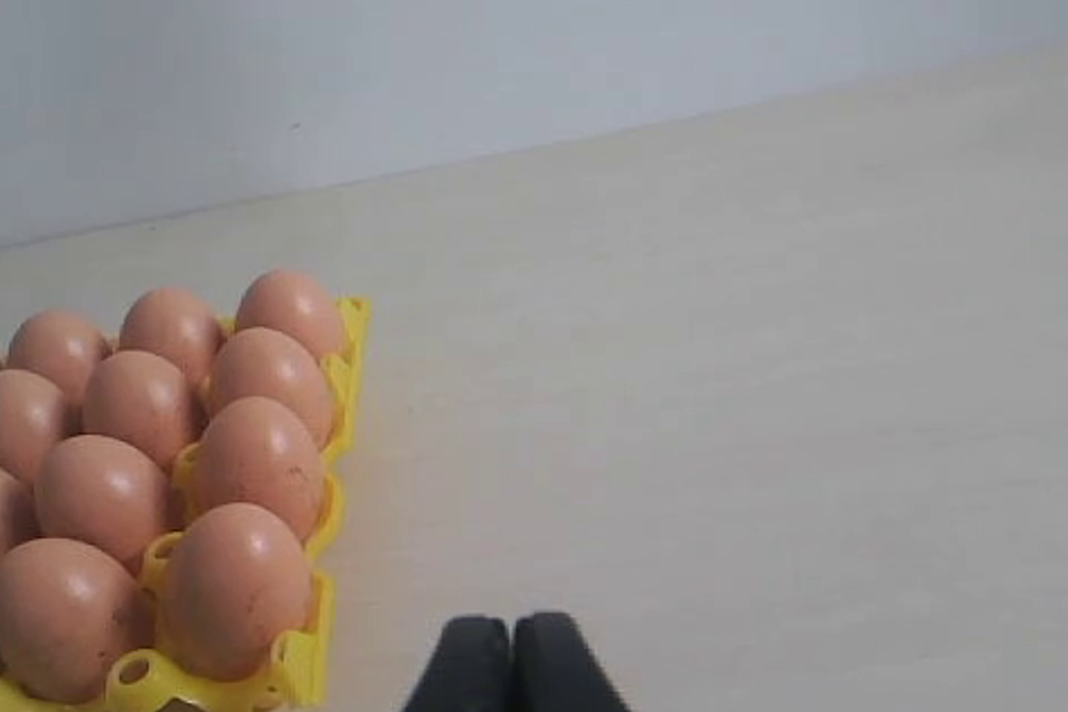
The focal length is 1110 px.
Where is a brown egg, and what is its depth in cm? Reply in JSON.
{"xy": [64, 607], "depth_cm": 31.9}
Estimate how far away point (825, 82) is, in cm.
67.0
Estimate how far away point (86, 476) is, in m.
0.35
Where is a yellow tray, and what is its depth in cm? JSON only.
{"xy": [145, 681], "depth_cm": 31.0}
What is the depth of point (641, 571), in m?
0.37
